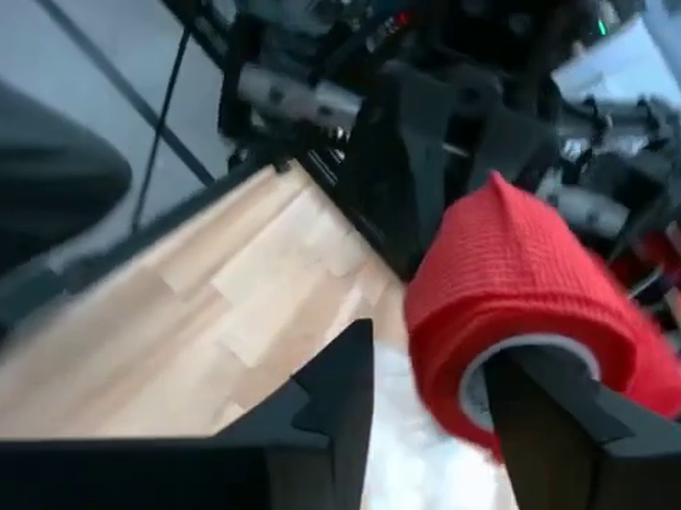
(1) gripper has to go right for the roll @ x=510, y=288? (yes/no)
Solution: Yes
